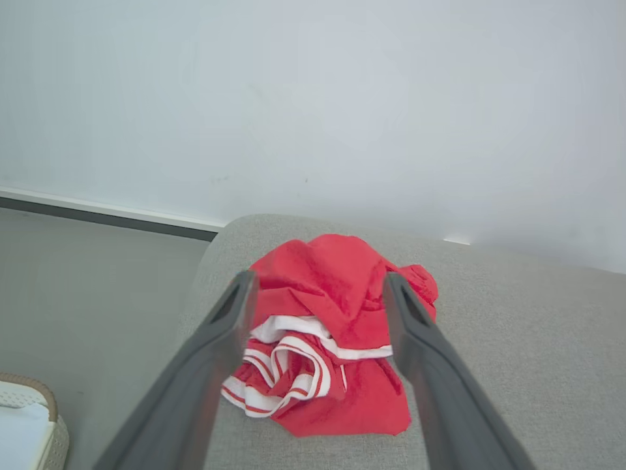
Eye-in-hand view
From this vantage point, how far off is pixel (396, 38)? Answer in cm. Reply in plain English.
Roughly 45.6 centimetres from the viewpoint.
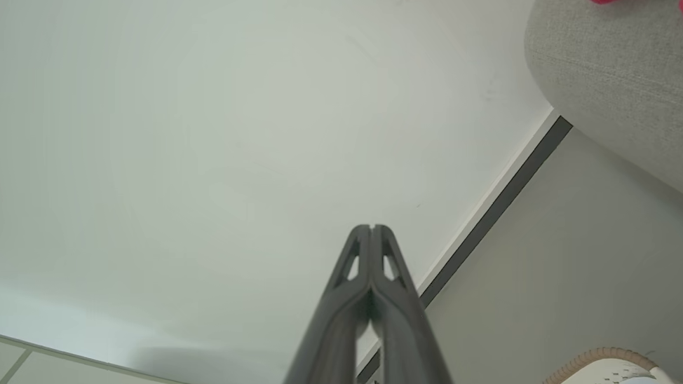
From this vantage point, how far off is pixel (463, 306)? Answer in cm. Reply in plain English.
Roughly 80.0 centimetres from the viewpoint.
